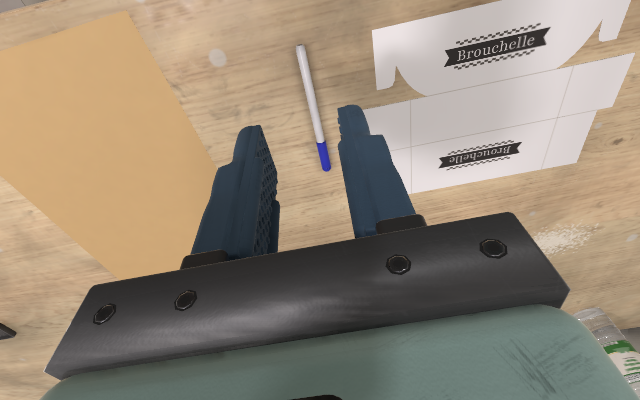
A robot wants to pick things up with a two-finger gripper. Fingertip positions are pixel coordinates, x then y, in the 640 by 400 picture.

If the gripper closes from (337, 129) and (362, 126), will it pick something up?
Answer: No

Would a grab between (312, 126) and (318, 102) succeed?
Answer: No

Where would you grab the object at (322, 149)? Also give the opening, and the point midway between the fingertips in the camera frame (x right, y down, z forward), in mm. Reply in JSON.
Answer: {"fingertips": [[299, 116], [330, 109]], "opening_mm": 30, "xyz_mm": [-5, -81, 301]}

